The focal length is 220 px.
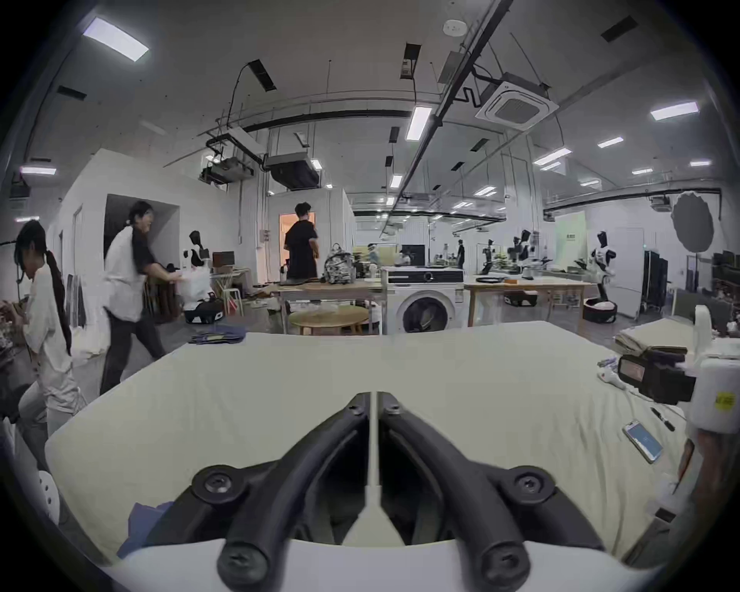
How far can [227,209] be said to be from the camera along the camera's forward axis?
16.293 feet

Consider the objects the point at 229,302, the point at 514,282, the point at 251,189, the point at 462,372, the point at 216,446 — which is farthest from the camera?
the point at 251,189

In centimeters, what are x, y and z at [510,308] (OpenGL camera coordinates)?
(294.7, -24.1, -403.6)

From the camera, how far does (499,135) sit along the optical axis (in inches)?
205.52

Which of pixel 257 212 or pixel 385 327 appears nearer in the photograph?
pixel 385 327

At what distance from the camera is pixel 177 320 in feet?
10.006

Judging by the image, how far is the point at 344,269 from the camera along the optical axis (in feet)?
5.677

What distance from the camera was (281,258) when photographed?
20.503ft

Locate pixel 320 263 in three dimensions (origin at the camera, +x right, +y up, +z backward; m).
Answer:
(-1.485, 1.002, -6.366)

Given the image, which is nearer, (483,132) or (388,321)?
(388,321)

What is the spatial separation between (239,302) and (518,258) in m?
5.812

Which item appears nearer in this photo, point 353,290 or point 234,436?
point 234,436

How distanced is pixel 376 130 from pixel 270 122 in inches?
161.61

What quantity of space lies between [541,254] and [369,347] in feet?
23.263

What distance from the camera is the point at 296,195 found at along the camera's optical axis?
5976 mm

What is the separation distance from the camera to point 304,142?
6260 mm

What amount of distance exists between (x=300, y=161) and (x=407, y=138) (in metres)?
2.570

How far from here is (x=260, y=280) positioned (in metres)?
5.733

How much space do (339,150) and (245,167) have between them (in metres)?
3.935

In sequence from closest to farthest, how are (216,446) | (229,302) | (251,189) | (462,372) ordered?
1. (216,446)
2. (462,372)
3. (229,302)
4. (251,189)

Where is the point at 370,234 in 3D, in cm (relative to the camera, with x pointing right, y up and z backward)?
(-0.9, 242.4, -827.1)

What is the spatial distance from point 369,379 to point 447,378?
0.819 ft

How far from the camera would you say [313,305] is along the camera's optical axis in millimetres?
2122
